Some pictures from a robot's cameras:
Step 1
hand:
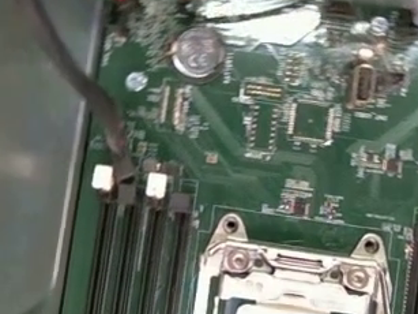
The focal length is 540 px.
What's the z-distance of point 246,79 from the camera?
219 mm

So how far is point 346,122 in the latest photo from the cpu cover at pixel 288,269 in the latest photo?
62 mm

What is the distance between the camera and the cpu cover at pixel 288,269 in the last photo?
209 mm

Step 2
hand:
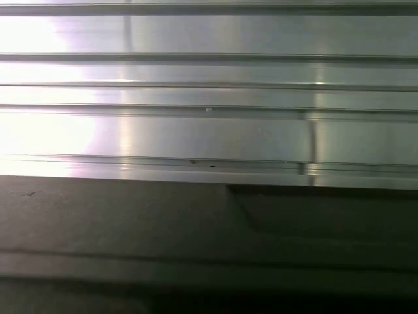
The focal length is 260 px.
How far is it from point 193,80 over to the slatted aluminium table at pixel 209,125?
38 mm

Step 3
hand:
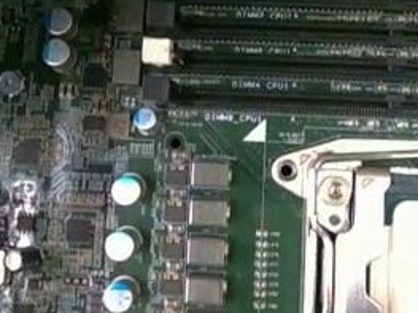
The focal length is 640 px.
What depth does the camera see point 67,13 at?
180 mm

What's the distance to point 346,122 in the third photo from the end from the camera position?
216 mm

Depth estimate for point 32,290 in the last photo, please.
184 mm

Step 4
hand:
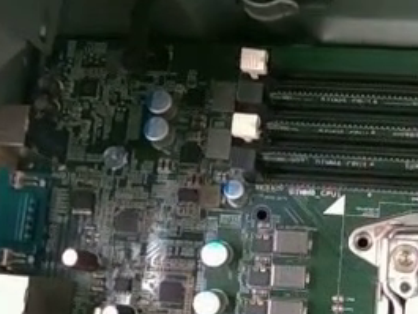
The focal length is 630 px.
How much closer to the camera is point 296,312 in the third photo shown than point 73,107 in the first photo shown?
27 mm

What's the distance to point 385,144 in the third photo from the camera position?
177 mm

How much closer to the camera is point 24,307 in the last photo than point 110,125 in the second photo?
42 mm

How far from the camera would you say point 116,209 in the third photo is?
183 mm

